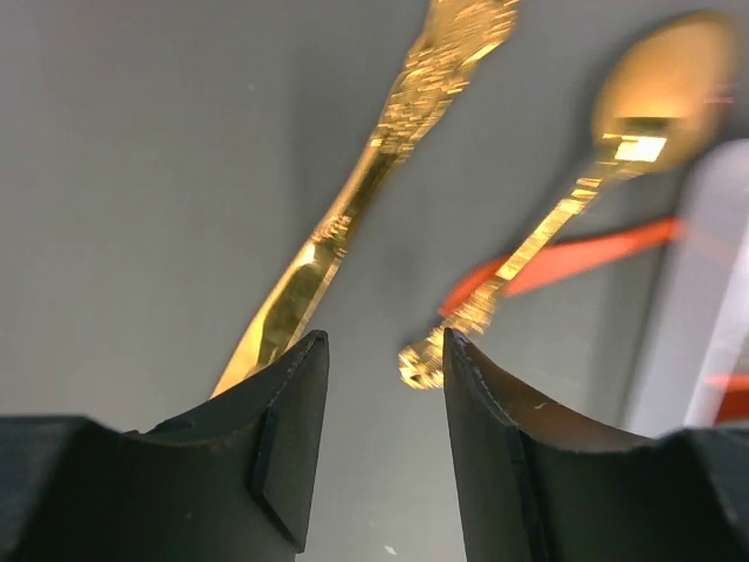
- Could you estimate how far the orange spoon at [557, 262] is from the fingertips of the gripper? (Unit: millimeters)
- My estimate: 72 millimeters.
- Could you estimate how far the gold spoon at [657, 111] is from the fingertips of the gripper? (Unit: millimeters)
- My estimate: 112 millimeters.
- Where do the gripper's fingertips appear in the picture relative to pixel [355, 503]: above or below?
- The gripper's fingertips appear above pixel [355, 503] in the picture.
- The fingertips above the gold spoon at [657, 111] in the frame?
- No.
